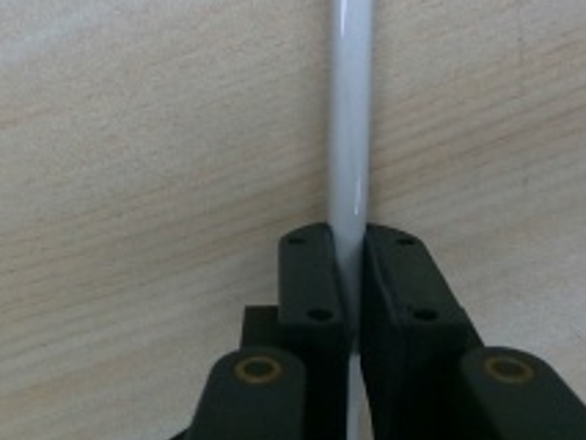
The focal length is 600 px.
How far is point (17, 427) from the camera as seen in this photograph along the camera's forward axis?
117 mm

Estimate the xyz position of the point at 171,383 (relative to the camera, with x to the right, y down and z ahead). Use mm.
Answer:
(-23, 32, 115)

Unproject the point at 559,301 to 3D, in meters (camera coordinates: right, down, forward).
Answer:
(0.050, 0.015, 0.111)

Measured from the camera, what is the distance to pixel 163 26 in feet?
0.330

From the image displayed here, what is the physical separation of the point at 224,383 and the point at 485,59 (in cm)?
7.0

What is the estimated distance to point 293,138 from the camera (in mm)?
105

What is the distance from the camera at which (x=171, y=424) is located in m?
0.117

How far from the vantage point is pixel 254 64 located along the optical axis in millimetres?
102

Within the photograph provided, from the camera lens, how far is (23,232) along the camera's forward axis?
0.355 ft

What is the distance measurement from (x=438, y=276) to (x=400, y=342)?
1.3 centimetres

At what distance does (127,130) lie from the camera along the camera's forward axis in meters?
0.104

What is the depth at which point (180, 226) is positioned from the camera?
108 mm

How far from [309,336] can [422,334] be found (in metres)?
0.014

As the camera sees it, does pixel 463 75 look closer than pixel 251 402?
No

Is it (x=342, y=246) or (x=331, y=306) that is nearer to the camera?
(x=331, y=306)

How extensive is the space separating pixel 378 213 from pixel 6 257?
0.068 m

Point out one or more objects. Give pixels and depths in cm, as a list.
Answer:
- thin white chopstick (350, 72): 10.1 cm
